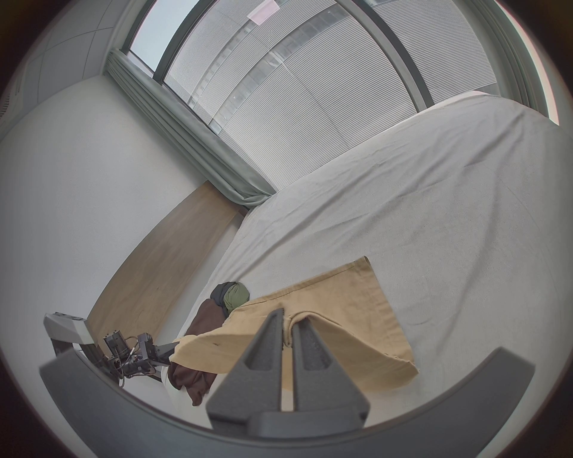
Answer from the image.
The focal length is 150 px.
> Depth to the surface at [381, 152], please. Answer in centimetres. No need to be exact. Leave out the unit.
58
> Not the pixel distance, the real one: how far is the surface at [212, 319] from the surface at [339, 297]? Answer in centimetres. No need to be exact. Leave out the unit.
45
> please estimate depth for the surface at [292, 112]
Answer in centimetres. No need to be exact. Leave out the unit.
92
> What's the range from the camera to the surface at [219, 180]? Answer in centimetres. No need to be exact. Leave out the unit.
117
> Tell which is farther away: the surface at [339, 297] or the surface at [163, 142].
surface at [163, 142]
